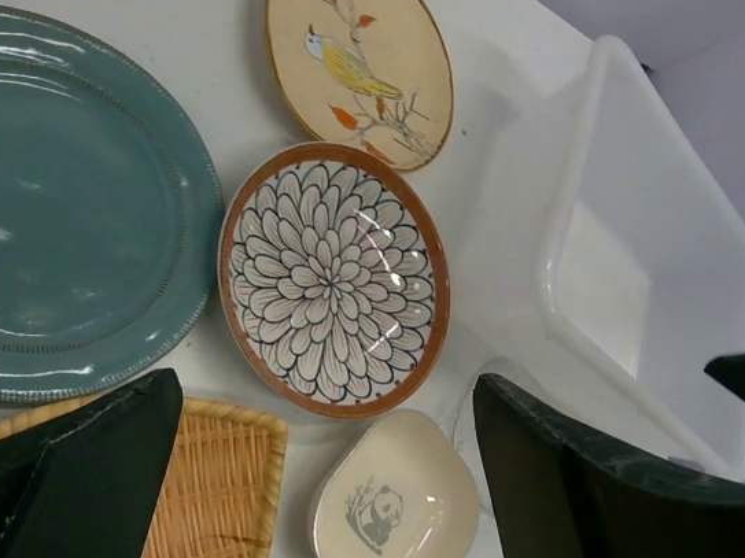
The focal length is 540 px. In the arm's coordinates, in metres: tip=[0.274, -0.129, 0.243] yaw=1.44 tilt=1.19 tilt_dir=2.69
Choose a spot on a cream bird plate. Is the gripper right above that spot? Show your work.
Cream bird plate: pixel (358, 54)
Spot straight below the gripper: (113, 407)
Error right in the image: about 0.171 m
Error up in the image: about 0.305 m
Image right, in the arm's axes = (cos(yaw), sin(yaw)) = (cos(1.44), sin(1.44)) = (0.130, 0.991)
Image up, in the arm's axes = (-sin(yaw), cos(yaw)) = (-0.991, 0.130)
Move = error right * image right + error up * image up = 0.171 * (0.130, 0.991) + 0.305 * (-0.991, 0.130) = (-0.280, 0.209) m
Target = tip + move = (0.274, -0.129) + (-0.280, 0.209) = (-0.006, 0.080) m
Distance to move = sqrt((-0.280)^2 + 0.209^2) = 0.349 m
Lined up (within 0.02 m)? 0.349 >= 0.02, so no
